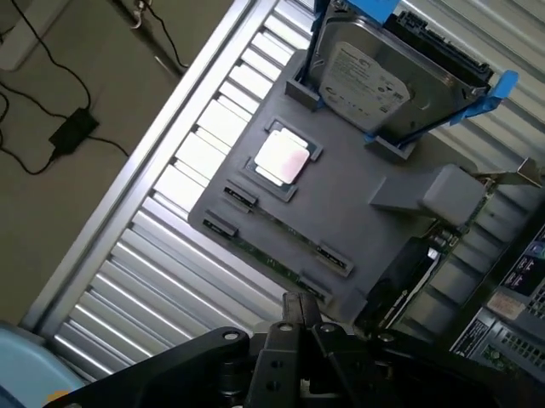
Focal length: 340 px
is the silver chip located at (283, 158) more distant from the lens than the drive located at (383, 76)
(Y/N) Y
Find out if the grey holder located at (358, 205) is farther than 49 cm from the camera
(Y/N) N
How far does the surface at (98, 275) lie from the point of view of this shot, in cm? 34.8 cm
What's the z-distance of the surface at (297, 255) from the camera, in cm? 33.3 cm
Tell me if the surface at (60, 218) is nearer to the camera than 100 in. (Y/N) Y
